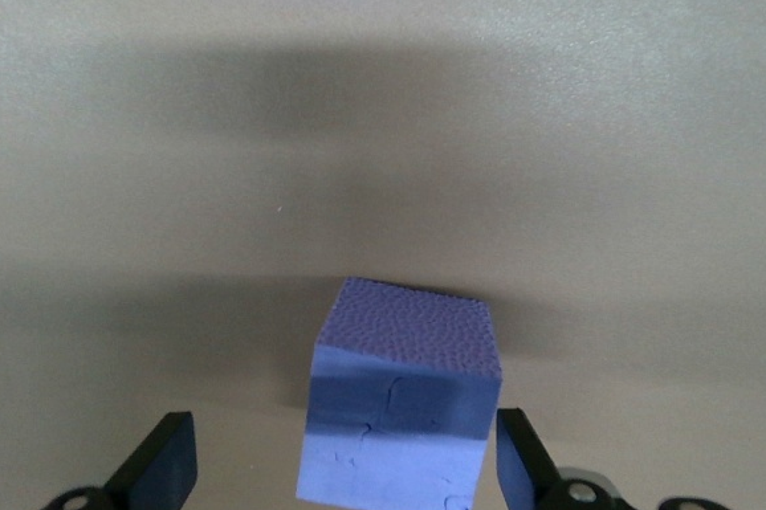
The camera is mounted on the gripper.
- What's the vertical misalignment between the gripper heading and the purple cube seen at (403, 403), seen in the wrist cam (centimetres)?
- up by 0.4 centimeters
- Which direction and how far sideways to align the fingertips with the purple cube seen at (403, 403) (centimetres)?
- right by 1.8 centimeters
